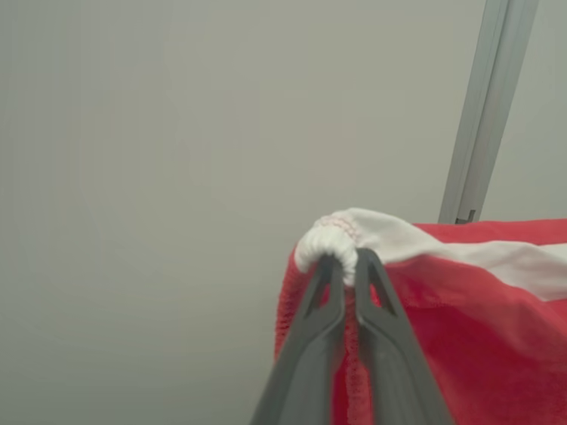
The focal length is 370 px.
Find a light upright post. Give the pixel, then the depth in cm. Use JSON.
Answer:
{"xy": [489, 87], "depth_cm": 37.7}

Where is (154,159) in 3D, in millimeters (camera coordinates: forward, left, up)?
(370, 114, 48)

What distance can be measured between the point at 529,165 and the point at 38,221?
0.52 metres

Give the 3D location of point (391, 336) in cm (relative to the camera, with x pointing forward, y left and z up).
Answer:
(7.3, -2.2, -2.6)

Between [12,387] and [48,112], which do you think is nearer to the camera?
[48,112]

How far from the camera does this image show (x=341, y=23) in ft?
1.12

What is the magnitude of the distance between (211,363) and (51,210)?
9.48 inches

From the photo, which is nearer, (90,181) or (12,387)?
(90,181)

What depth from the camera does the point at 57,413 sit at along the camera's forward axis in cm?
46.8

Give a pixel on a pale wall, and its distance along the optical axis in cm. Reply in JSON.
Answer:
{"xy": [99, 134], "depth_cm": 35.6}

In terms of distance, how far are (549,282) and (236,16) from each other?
31.4 centimetres

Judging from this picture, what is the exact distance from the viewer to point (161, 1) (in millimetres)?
322

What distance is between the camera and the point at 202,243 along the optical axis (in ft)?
1.34

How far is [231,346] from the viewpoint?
463 millimetres

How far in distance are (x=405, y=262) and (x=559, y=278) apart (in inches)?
2.69

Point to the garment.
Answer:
[537,367]

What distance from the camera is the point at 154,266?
41.2 cm

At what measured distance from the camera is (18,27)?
0.32m

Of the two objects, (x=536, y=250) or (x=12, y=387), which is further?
(x=12, y=387)

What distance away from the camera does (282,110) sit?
1.199 feet
